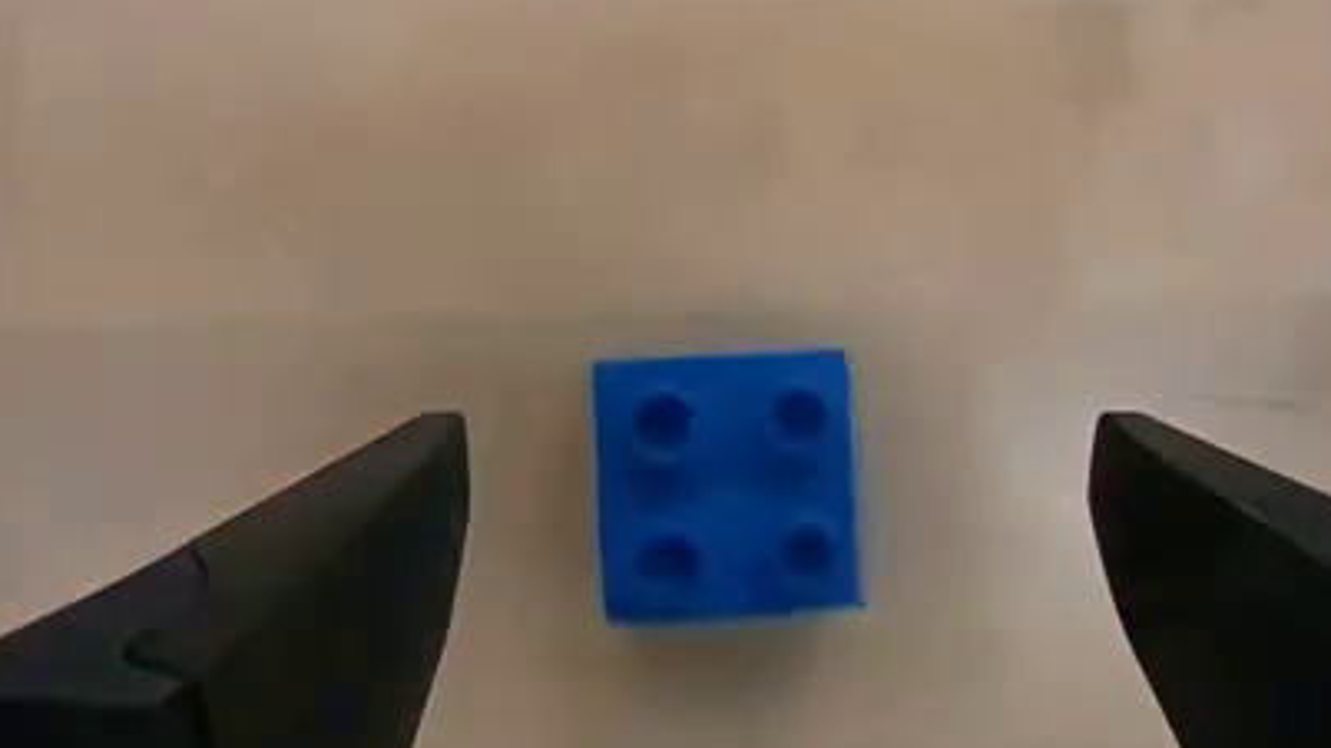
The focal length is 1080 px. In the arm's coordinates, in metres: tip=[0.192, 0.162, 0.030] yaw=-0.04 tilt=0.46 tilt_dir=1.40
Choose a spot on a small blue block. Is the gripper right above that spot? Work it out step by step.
Small blue block: at (726, 488)
Going straight down, the gripper lands at: (770, 459)
Gap right in the image ≈ -0.006 m
Gap up in the image ≈ -0.003 m
Image right, in the arm's axes = (cos(yaw), sin(yaw)) = (cos(-0.04), sin(-0.04)) = (0.999, -0.040)
Image up, in the arm's axes = (-sin(yaw), cos(yaw)) = (0.040, 0.999)
Move = gap right × image right + gap up × image up = -0.006 × (0.999, -0.040) + (-0.003) × (0.040, 0.999) = (-0.006, -0.003) m
Target = tip + move = (0.192, 0.162) + (-0.006, -0.003) = (0.186, 0.159) m
Distance to move = √((-0.006)² + (-0.003)²) = 0.007 m
Lined up (within 0.02 m)? 0.007 < 0.02, so yes
